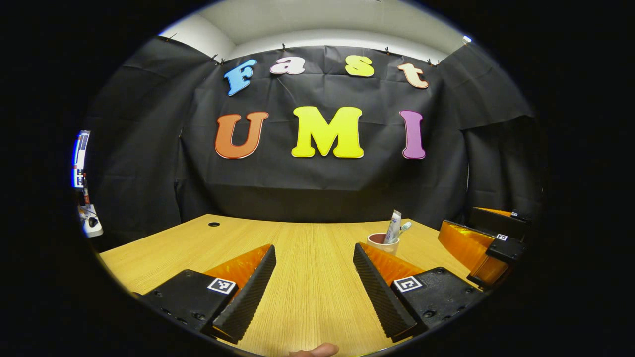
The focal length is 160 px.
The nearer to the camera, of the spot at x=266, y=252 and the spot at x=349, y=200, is the spot at x=266, y=252.
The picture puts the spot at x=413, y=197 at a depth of 28.8 in.
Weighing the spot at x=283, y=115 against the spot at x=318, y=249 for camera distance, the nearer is the spot at x=318, y=249.
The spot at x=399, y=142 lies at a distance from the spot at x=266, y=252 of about 31.4 in.
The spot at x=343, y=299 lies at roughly 8.7 in from the camera.
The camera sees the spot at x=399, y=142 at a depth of 27.3 in.
